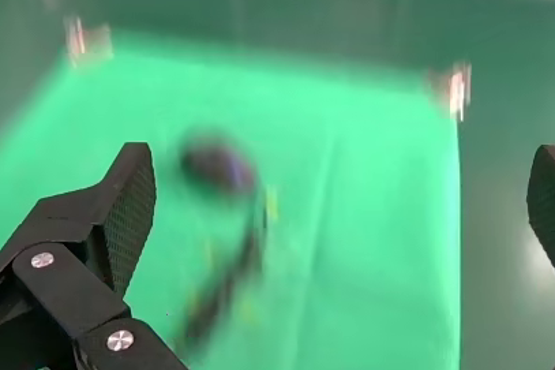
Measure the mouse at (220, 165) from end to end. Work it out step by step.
Actual span: about 9.1 cm
Endpoints: (183, 149), (255, 181)
Apparent span = sqrt((255 - 183)^2 + (181 - 149)^2) = 79 px
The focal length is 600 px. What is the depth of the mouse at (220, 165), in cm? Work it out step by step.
Distance from the camera = focal length * actual span / apparent span = 600 * 9.1 / 79 = 69.1 cm
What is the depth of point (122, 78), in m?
0.74
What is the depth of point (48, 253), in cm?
10.6
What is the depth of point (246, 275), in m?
0.56
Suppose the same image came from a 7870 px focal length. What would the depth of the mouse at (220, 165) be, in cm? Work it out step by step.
Distance from the camera = focal length * actual span / apparent span = 7870 * 9.1 / 79 = 906.5 cm
